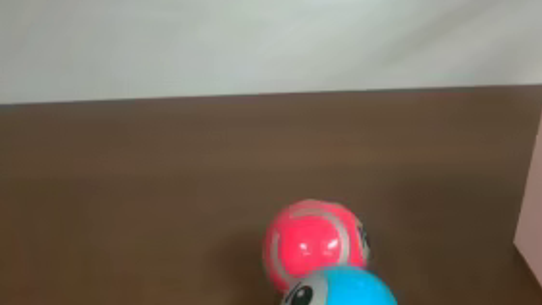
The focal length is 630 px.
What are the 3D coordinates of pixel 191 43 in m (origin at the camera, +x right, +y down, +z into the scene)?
(-0.076, -0.105, 0.606)

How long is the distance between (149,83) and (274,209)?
0.794 ft

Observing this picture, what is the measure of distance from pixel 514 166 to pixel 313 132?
0.547 ft

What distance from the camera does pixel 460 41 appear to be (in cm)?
61.7

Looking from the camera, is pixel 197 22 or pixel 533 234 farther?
pixel 197 22

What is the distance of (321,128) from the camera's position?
0.56m

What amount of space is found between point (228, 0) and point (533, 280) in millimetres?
364

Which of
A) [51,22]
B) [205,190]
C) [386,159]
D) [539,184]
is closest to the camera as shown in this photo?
[539,184]

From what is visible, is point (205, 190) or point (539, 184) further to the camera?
point (205, 190)

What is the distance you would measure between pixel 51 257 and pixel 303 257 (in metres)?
0.18

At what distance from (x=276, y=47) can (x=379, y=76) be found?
0.11 m

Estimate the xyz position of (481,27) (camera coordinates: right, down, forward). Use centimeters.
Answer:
(20.2, -12.0, 61.1)

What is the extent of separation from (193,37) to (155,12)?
1.68 inches

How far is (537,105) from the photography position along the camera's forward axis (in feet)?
1.95

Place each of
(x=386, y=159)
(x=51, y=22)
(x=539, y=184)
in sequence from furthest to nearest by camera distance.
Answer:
(x=51, y=22) > (x=386, y=159) > (x=539, y=184)

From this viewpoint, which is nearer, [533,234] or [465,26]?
[533,234]

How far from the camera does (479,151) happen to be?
0.52m

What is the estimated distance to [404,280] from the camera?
1.228 ft

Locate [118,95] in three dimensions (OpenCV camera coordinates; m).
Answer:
(-0.153, -0.057, 0.628)

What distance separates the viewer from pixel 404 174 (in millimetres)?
487

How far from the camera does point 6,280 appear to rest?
380mm

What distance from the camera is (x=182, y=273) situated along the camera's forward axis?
385 mm

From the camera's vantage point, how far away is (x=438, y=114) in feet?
1.90
